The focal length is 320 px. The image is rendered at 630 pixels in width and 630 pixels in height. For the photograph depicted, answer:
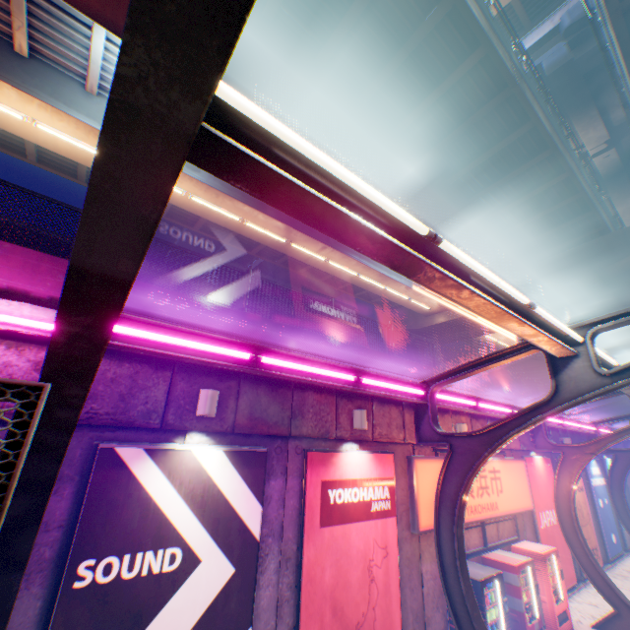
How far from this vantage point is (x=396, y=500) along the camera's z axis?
757cm

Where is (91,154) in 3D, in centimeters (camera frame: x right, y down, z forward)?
(-794, -570, 1116)

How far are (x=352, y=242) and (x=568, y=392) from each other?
5.41 metres

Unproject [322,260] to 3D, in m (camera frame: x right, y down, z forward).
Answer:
(0.40, -2.95, 17.02)

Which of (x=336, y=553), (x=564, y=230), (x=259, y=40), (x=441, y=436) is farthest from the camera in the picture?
(x=564, y=230)

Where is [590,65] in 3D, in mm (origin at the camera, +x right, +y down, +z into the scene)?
(18683, -16945, 21391)

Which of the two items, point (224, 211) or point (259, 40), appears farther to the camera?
point (224, 211)

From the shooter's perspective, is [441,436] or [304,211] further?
[441,436]

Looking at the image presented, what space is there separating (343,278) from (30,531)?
56.1 ft

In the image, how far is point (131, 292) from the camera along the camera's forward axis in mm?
5191

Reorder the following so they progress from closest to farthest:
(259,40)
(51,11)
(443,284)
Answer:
(443,284) < (259,40) < (51,11)

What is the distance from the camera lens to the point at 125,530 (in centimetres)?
420

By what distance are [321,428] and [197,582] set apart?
3195 mm

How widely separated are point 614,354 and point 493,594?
2296cm

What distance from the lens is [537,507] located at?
459 inches

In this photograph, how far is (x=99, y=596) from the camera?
3.88 m

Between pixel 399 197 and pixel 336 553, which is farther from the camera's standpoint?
pixel 399 197

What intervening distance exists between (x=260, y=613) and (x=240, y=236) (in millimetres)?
16485

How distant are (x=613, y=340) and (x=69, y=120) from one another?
108 feet

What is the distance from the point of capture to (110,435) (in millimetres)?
4492

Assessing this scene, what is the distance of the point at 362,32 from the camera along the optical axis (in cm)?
898

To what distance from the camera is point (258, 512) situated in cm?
534

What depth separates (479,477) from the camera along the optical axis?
9547 millimetres
